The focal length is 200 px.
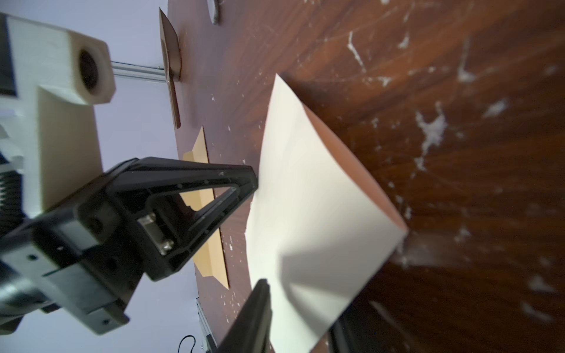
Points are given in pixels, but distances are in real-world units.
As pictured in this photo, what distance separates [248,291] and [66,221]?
153 millimetres

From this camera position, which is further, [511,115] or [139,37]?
[139,37]

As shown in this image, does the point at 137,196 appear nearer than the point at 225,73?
Yes

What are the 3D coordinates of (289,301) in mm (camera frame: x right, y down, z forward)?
(2, 62, 104)

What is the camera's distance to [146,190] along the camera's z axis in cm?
12.3

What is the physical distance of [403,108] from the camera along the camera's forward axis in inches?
2.33

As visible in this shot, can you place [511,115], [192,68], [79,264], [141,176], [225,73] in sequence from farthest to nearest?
[192,68] → [225,73] → [141,176] → [79,264] → [511,115]

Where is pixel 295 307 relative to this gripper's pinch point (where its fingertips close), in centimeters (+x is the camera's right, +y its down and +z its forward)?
(0.4, 1.1, 0.5)

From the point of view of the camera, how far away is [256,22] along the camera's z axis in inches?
4.92

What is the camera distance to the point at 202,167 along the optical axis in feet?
0.44

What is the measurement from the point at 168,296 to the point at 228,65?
747 millimetres

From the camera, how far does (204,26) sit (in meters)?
0.23

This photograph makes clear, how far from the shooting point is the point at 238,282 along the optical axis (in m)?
0.23

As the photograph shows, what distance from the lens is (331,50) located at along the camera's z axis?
78mm

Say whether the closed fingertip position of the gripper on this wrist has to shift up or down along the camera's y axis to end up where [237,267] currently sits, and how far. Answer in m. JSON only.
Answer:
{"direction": "down", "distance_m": 0.043}

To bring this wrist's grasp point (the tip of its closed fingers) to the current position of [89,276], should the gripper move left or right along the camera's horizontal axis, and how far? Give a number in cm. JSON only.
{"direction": "left", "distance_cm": 9.8}

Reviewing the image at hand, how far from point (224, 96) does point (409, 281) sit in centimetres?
19.3

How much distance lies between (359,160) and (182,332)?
867 millimetres

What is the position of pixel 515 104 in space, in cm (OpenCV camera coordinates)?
(4.9, -1.4, 4.2)

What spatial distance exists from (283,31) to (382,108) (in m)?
0.07

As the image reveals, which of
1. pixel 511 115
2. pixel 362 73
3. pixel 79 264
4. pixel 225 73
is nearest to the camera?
pixel 511 115

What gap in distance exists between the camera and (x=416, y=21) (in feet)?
0.18

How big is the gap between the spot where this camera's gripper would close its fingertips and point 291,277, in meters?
0.007

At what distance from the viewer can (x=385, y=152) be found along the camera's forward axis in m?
0.07

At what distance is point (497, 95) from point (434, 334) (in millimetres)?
64

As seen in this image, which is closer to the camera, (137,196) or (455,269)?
(455,269)

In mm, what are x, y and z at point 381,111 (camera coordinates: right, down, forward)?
(31, -20, 65)
